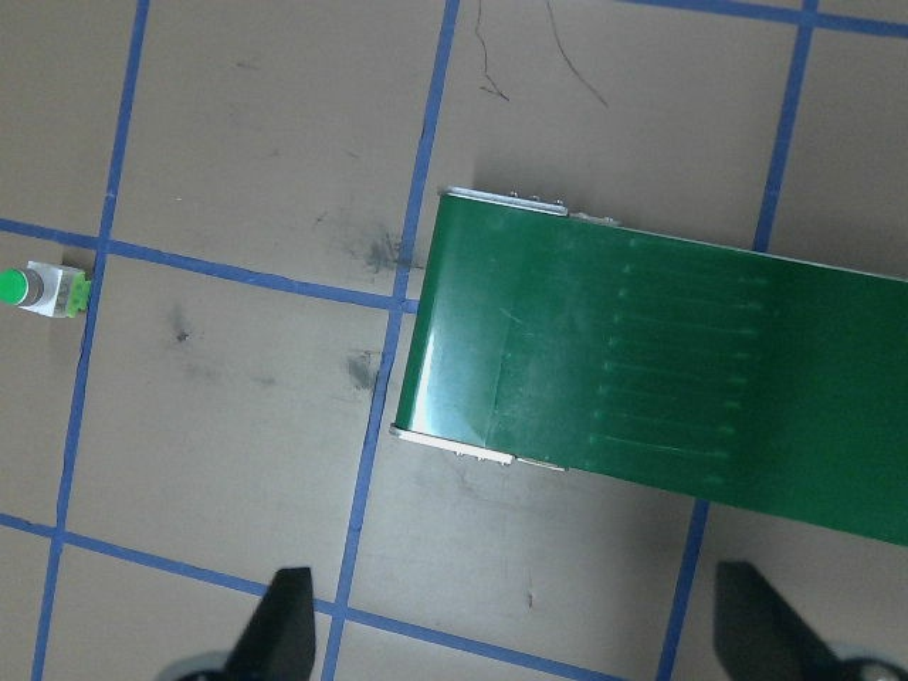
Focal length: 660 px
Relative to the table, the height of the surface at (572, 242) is 7.0 cm.
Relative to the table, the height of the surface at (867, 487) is 7.1 cm.
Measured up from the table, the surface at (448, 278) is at 7.0 cm.
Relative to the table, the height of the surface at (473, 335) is 7.0 cm.
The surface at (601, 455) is 7.2 cm above the table.
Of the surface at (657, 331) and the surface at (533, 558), the surface at (657, 331) is higher.
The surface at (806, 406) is 6.9 cm above the table.
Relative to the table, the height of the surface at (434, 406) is 7.2 cm.
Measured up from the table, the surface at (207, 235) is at 0.0 cm.
